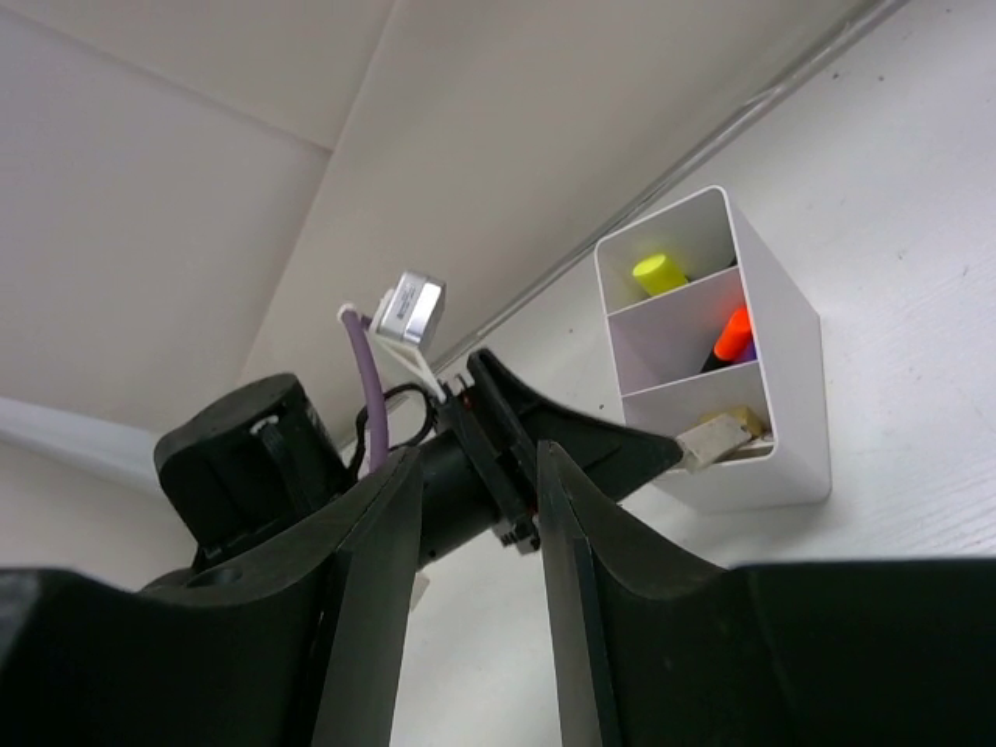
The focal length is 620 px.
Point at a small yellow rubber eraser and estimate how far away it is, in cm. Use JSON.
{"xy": [659, 273], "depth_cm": 40.3}
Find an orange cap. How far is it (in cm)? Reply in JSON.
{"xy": [735, 338], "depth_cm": 36.4}
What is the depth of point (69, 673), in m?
0.03
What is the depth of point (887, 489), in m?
0.34
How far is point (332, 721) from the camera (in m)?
0.07
